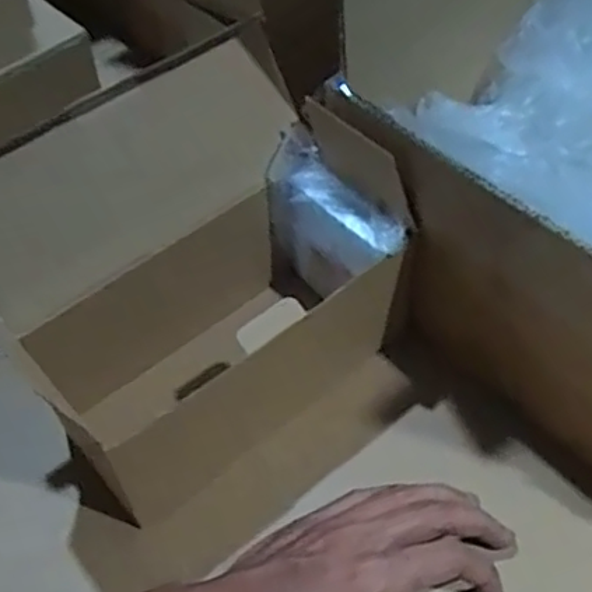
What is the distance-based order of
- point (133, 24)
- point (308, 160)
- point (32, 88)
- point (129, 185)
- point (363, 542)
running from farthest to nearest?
1. point (133, 24)
2. point (32, 88)
3. point (308, 160)
4. point (129, 185)
5. point (363, 542)

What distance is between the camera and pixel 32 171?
0.401 meters

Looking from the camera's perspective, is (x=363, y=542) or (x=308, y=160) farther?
(x=308, y=160)

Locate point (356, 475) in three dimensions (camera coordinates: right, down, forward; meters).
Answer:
(0.036, 0.106, 0.463)

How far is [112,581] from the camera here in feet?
1.440

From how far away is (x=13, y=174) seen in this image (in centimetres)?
39.7

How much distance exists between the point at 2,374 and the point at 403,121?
11.69 inches

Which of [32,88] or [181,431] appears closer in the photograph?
[181,431]

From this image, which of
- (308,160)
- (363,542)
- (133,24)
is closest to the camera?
(363,542)

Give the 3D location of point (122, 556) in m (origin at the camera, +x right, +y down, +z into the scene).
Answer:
(-0.099, 0.149, 0.441)

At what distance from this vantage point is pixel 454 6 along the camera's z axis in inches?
21.04

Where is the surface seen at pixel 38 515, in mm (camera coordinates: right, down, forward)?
(-151, 129, 451)

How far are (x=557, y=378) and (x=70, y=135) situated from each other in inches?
11.38

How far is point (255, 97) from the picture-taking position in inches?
18.28

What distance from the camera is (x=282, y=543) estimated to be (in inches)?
16.09

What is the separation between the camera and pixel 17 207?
0.403m

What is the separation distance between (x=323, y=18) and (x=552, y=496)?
1.186ft

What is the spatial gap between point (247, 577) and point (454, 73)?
389 mm

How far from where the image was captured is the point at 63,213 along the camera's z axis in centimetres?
41.6

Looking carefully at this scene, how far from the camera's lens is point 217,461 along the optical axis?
18.34 inches

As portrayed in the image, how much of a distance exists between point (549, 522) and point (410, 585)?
0.113 m

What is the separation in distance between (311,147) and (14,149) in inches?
6.90

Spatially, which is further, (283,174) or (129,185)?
(283,174)
